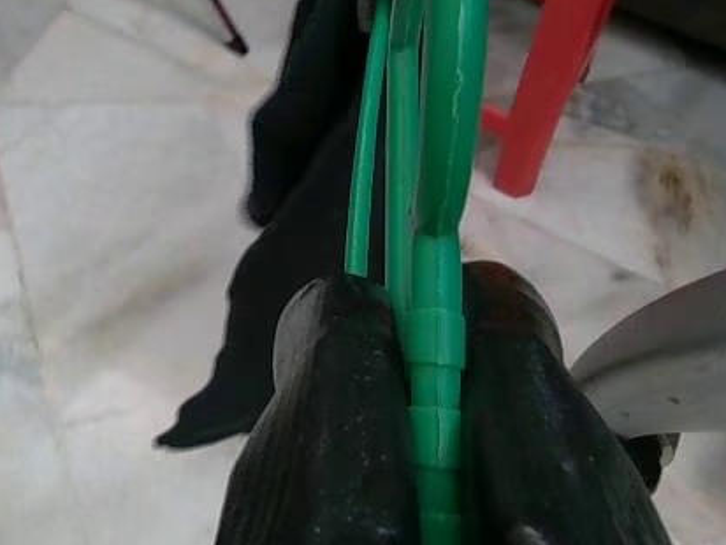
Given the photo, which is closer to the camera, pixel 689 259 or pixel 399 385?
pixel 399 385

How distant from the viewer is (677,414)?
1.426 ft

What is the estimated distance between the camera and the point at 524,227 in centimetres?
106.1

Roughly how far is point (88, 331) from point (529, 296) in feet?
2.897

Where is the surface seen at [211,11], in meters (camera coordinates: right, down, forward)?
(-0.252, -0.436, 1.173)

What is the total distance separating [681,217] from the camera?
3.607 ft

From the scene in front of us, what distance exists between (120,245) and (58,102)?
0.900 feet

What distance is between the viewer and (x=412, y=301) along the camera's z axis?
7.4cm

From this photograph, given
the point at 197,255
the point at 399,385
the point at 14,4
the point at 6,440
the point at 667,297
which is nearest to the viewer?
the point at 399,385

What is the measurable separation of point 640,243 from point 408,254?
1074mm

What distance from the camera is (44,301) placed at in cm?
89.7

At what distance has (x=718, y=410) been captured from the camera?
0.406 metres

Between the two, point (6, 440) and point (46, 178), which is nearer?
point (6, 440)

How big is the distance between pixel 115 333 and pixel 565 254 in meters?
0.636

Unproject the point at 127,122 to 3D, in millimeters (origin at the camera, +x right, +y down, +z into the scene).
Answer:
(-349, -223, 1043)

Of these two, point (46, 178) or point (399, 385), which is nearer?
point (399, 385)

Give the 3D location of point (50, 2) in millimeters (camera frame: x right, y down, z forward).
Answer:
(-515, -444, 1149)

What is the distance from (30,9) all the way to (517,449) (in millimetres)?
1287

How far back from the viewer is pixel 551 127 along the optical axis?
3.287ft

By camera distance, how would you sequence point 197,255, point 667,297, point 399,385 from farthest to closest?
point 197,255 > point 667,297 > point 399,385

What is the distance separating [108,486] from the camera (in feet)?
2.625

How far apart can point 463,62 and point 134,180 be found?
990 millimetres

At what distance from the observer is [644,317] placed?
0.448 meters
